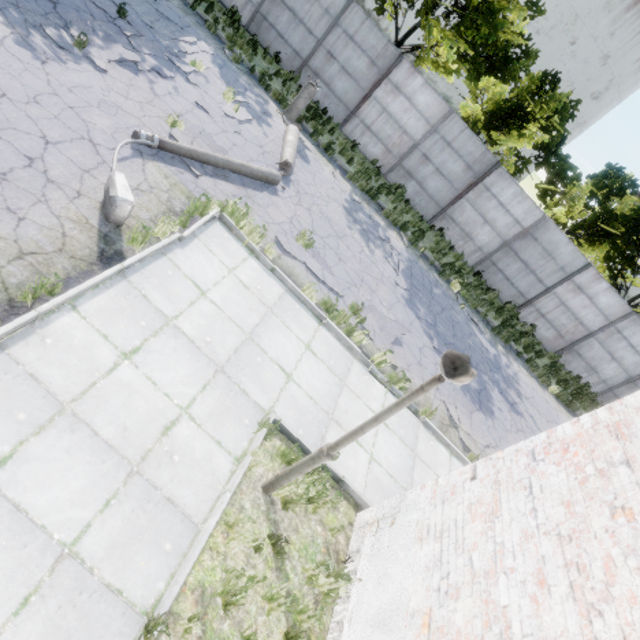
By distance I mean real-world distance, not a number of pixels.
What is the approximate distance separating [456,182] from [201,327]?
15829mm

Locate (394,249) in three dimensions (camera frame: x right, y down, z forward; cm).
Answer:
(246, -239, 1489)

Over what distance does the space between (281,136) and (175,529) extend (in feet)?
40.3

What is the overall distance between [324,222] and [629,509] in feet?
32.0

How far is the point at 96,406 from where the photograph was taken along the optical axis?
4.79 meters

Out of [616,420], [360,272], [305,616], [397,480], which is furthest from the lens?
[360,272]

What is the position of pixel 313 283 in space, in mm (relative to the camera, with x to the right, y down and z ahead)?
(-155, -764, 9099)

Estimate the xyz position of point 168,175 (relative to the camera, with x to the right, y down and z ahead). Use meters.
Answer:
(-2.98, -2.83, 8.32)

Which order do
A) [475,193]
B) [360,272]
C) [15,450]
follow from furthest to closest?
[475,193]
[360,272]
[15,450]

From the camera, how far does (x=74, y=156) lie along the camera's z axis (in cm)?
679

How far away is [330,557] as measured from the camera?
592 centimetres

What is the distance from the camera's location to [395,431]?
8733 mm

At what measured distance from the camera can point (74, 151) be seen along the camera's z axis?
6.86 metres

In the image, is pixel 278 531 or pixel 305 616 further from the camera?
pixel 278 531

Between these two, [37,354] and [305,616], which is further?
[305,616]

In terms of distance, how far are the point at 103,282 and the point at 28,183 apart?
179cm

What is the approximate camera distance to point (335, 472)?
22.0ft

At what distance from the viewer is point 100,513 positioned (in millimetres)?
4239

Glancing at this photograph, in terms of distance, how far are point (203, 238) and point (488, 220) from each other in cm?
1509

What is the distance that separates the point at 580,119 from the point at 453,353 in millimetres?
93630

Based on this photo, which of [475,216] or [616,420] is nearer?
[616,420]

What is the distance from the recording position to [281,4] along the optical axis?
1757cm

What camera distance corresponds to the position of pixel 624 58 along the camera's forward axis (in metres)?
69.8
